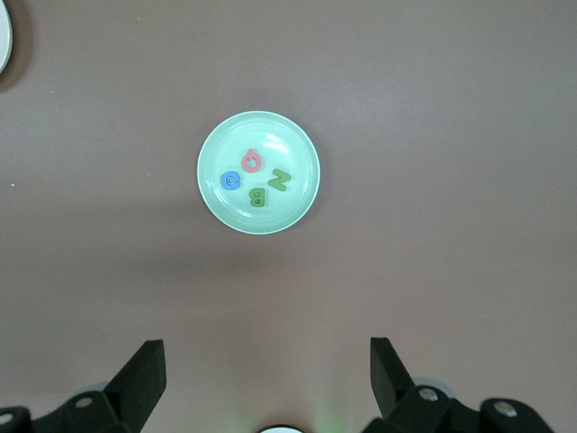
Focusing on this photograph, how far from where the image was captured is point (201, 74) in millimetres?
557

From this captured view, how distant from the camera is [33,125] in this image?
1.884ft

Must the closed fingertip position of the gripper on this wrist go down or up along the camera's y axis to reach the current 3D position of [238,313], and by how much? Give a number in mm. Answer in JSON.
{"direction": "down", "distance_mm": 114}

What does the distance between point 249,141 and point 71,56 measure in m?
0.313

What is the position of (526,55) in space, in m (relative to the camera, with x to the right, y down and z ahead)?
(0.373, -0.257, 0.546)

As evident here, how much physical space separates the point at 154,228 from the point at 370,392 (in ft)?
1.662

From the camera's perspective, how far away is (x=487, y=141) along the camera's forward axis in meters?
0.572

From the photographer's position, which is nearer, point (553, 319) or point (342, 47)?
point (342, 47)

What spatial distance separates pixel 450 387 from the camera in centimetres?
66.1

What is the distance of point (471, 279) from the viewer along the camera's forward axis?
0.619 metres

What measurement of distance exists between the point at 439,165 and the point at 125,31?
55.1 centimetres

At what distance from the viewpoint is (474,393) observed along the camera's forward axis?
0.662m

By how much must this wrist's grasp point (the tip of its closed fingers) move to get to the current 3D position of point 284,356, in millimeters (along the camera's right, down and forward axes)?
(-1, 200, 487)

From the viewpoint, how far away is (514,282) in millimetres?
619

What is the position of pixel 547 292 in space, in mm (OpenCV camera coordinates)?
(463, 135, 622)

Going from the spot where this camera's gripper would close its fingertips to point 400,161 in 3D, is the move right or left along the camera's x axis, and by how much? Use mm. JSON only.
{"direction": "right", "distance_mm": 194}

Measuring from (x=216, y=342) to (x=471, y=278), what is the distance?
476 mm

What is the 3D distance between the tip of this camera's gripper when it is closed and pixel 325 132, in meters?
0.461

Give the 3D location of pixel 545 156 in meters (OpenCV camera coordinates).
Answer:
(0.425, -0.102, 0.575)

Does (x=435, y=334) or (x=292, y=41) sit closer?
(x=292, y=41)

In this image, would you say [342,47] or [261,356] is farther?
[261,356]

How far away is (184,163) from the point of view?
1.919 feet

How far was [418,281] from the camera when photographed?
621mm

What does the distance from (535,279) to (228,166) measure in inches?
22.72

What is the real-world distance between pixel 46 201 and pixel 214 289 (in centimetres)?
32.7
